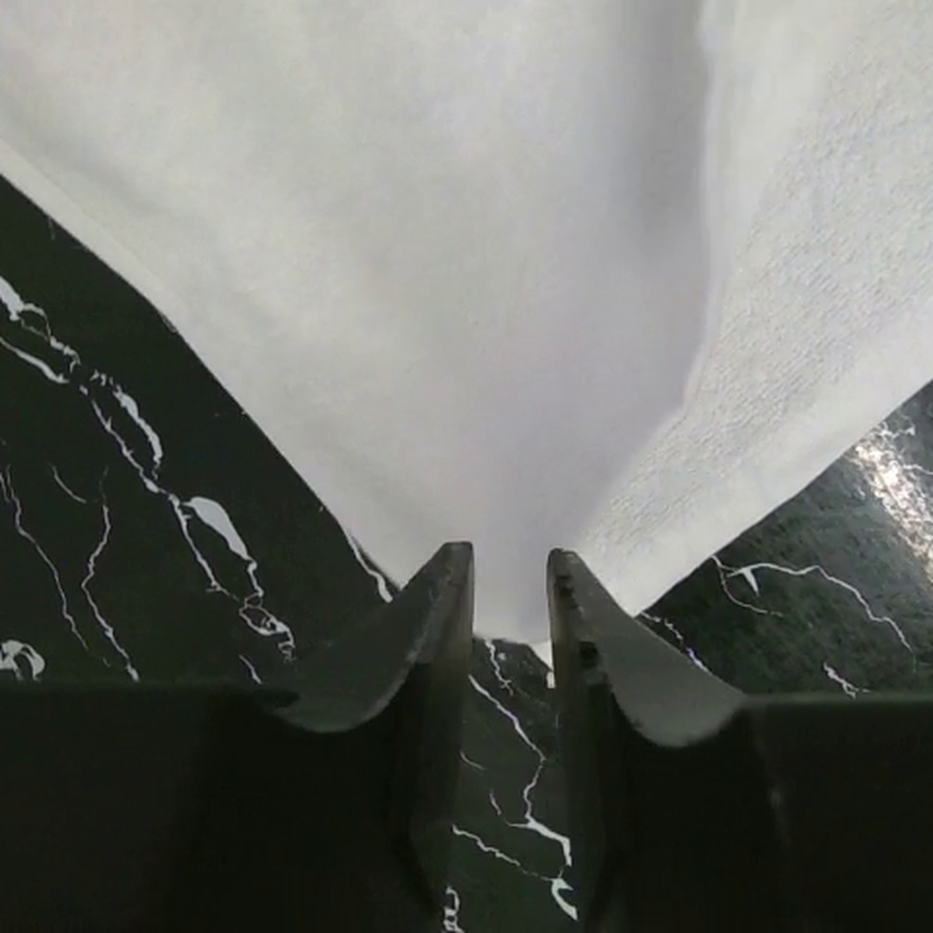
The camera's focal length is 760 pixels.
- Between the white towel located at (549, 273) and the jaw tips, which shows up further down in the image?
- the jaw tips
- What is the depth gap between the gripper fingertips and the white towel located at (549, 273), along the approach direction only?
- about 10.2 cm
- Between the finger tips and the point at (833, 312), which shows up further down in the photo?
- the finger tips
